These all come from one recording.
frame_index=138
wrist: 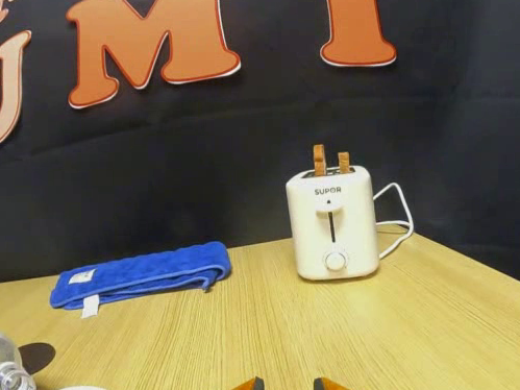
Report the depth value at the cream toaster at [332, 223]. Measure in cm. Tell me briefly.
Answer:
The depth is 48.7 cm.
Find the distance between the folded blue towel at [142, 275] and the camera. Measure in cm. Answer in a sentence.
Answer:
The camera is 59.9 cm from the folded blue towel at [142, 275].
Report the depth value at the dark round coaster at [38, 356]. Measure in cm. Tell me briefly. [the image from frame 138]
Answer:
Depth: 34.0 cm.
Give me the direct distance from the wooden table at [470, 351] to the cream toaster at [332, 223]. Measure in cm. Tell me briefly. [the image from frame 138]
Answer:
Best guess: 29.2 cm.
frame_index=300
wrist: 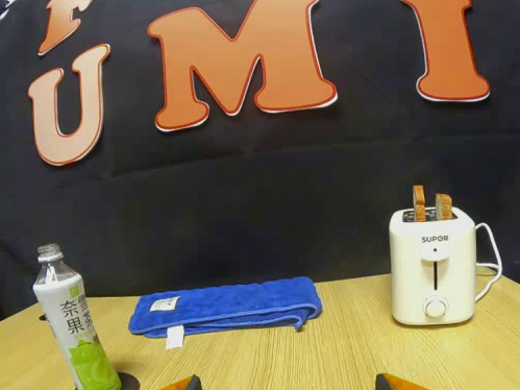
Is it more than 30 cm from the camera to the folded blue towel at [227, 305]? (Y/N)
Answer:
Y.
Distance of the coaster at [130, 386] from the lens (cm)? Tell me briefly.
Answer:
Its depth is about 36.6 cm.
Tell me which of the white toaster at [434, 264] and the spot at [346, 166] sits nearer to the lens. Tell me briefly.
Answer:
The closer one is the white toaster at [434, 264].
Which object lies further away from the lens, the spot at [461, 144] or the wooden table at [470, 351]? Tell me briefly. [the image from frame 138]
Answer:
The farther one is the spot at [461, 144].
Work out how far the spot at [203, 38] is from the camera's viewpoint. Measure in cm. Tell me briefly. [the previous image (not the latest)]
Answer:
67.3 cm, roughly.
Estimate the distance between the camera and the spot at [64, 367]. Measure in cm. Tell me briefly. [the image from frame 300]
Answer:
The camera is 42.1 cm from the spot at [64, 367].
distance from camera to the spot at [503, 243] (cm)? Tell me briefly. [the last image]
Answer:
Roughly 63.3 cm from the viewpoint.
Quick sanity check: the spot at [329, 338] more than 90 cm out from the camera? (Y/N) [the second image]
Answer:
N.
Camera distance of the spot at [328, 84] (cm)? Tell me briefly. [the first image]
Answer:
Estimated at 70.6 cm.
